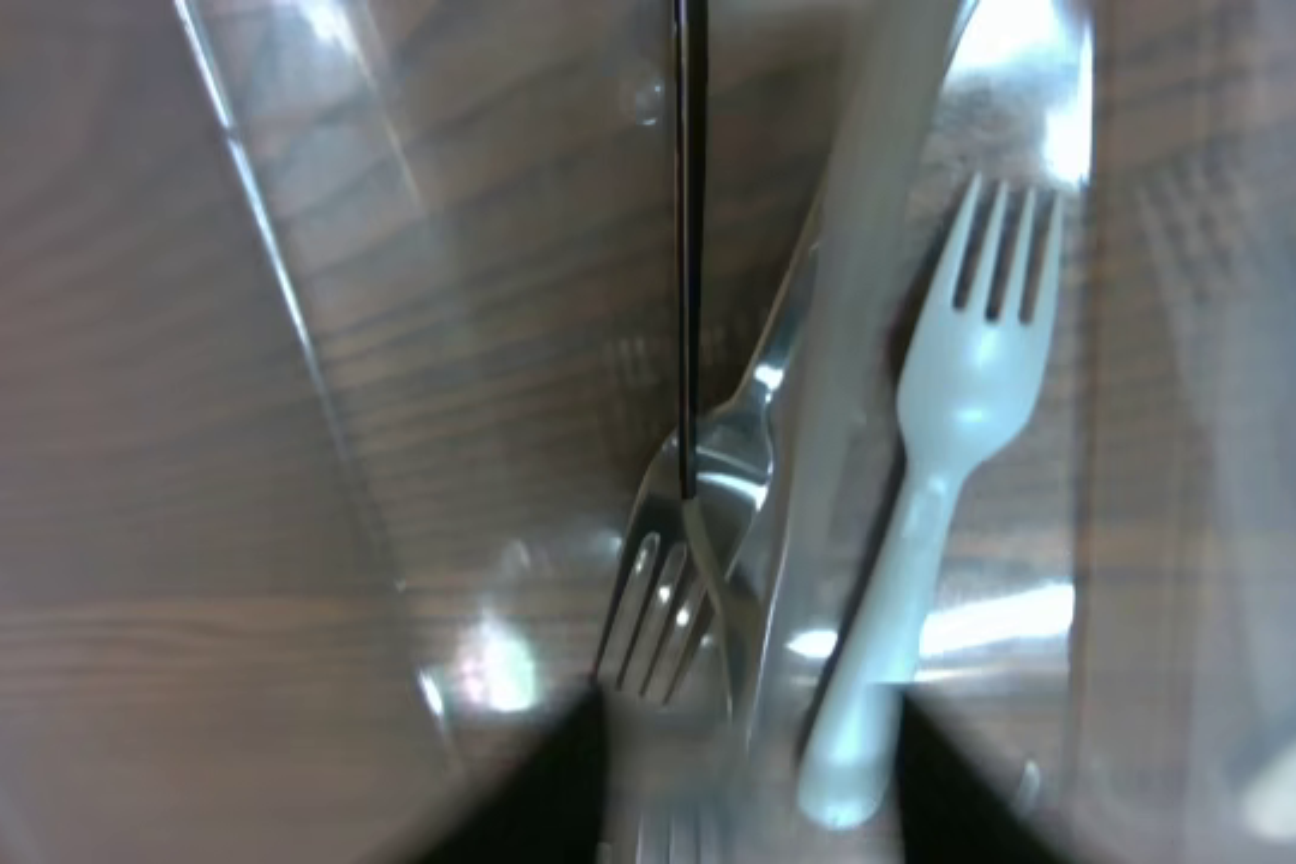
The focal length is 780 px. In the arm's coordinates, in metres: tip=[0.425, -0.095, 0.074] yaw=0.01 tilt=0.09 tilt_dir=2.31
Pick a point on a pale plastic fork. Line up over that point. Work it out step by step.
Pale plastic fork: at (944, 459)
Spot straight below the gripper: (773, 452)
Error right in the image ≈ 0.035 m
Error up in the image ≈ 0.004 m
Image right, in the arm's axes = (cos(yaw), sin(yaw)) = (cos(0.01), sin(0.01)) = (1.000, 0.010)
Image up, in the arm's axes = (-sin(yaw), cos(yaw)) = (-0.010, 1.000)
Move = error right × image right + error up × image up = 0.035 × (1.000, 0.010) + 0.004 × (-0.010, 1.000) = (0.035, 0.004) m
Goal = tip + move = (0.425, -0.095) + (0.035, 0.004) = (0.460, -0.091) m
Length of the move = √(0.035² + 0.004²) = 0.035 m
Already lined up (within 0.02 m)? 0.035 ≥ 0.02, so no
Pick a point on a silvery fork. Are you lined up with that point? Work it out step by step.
Silvery fork: at (702, 517)
Spot straight below the gripper: (773, 452)
Error right in the image ≈ -0.015 m
Error up in the image ≈ -0.017 m
Image right, in the arm's axes = (cos(yaw), sin(yaw)) = (cos(0.01), sin(0.01)) = (1.000, 0.010)
Image up, in the arm's axes = (-sin(yaw), cos(yaw)) = (-0.010, 1.000)
Move = error right × image right + error up × image up = -0.015 × (1.000, 0.010) + (-0.017) × (-0.010, 1.000) = (-0.015, -0.017) m
Goal = tip + move = (0.425, -0.095) + (-0.015, -0.017) = (0.410, -0.112) m
Length of the move = √((-0.015)² + (-0.017)²) = 0.023 m
Lined up (within 0.02 m)? 0.023 ≥ 0.02, so no
